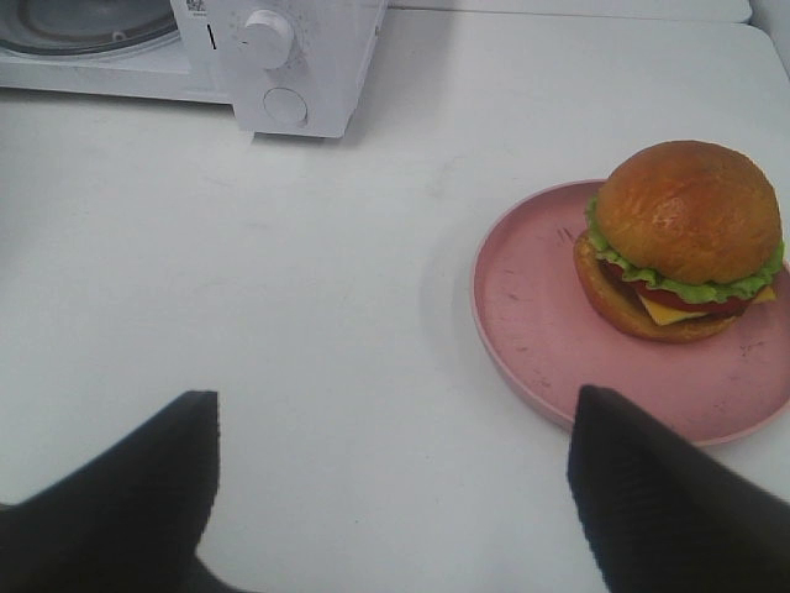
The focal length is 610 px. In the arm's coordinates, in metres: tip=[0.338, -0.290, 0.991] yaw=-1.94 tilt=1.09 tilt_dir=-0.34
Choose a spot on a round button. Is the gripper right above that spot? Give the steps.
Round button: pixel (284, 104)
Going straight down, the gripper lands: below the picture
Offset right in the picture ≈ -0.089 m
Offset up in the picture ≈ 0.372 m
Picture right, in the arm's axes = (cos(yaw), sin(yaw)) = (cos(-1.94), sin(-1.94)) = (-0.361, -0.933)
Picture up, in the arm's axes = (-sin(yaw), cos(yaw)) = (0.933, -0.361)
Move = offset right · picture right + offset up · picture up = -0.089 · (-0.361, -0.933) + 0.372 · (0.933, -0.361) = (0.379, -0.051) m
Target = tip + move = (0.338, -0.290) + (0.379, -0.051) = (0.717, -0.341) m
Distance to move = √(0.379² + (-0.051)²) = 0.382 m
Lined up (within 0.02 m)? 0.382 ≥ 0.02, so no
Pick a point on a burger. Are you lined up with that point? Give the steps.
Burger: pixel (679, 250)
Going straight down, the gripper lands: below the picture
Offset right in the picture ≈ 0.157 m
Offset up in the picture ≈ 0.180 m
Picture right, in the arm's axes = (cos(yaw), sin(yaw)) = (cos(-1.94), sin(-1.94)) = (-0.361, -0.933)
Picture up, in the arm's axes = (-sin(yaw), cos(yaw)) = (0.933, -0.361)
Move = offset right · picture right + offset up · picture up = 0.157 · (-0.361, -0.933) + 0.180 · (0.933, -0.361) = (0.111, -0.211) m
Target = tip + move = (0.338, -0.290) + (0.111, -0.211) = (0.449, -0.501) m
Distance to move = √(0.111² + (-0.211)²) = 0.238 m
Lined up (within 0.02 m)? 0.238 ≥ 0.02, so no
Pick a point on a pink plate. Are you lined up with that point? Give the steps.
Pink plate: pixel (717, 388)
Going straight down, the gripper lands: below the picture
Offset right in the picture ≈ 0.194 m
Offset up in the picture ≈ 0.142 m
Picture right, in the arm's axes = (cos(yaw), sin(yaw)) = (cos(-1.94), sin(-1.94)) = (-0.361, -0.933)
Picture up, in the arm's axes = (-sin(yaw), cos(yaw)) = (0.933, -0.361)
Move = offset right · picture right + offset up · picture up = 0.194 · (-0.361, -0.933) + 0.142 · (0.933, -0.361) = (0.062, -0.232) m
Target = tip + move = (0.338, -0.290) + (0.062, -0.232) = (0.400, -0.522) m
Distance to move = √(0.062² + (-0.232)²) = 0.240 m
Lined up (within 0.02 m)? 0.240 ≥ 0.02, so no
